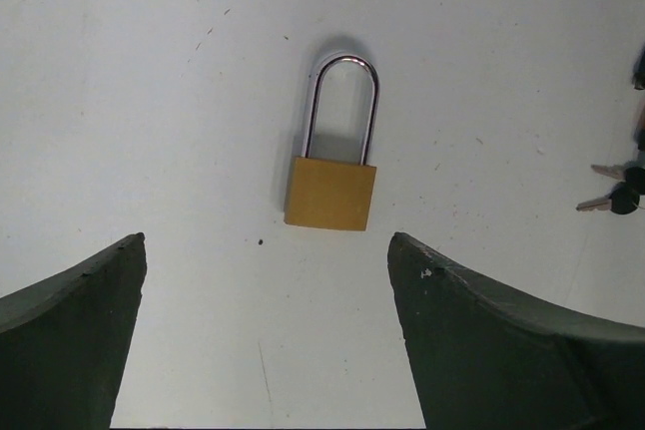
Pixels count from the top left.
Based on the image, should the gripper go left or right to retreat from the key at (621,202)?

left

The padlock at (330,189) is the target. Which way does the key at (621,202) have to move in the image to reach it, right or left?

left

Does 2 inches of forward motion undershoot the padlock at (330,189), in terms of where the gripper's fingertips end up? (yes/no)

Yes

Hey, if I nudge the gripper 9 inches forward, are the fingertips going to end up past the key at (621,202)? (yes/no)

Yes

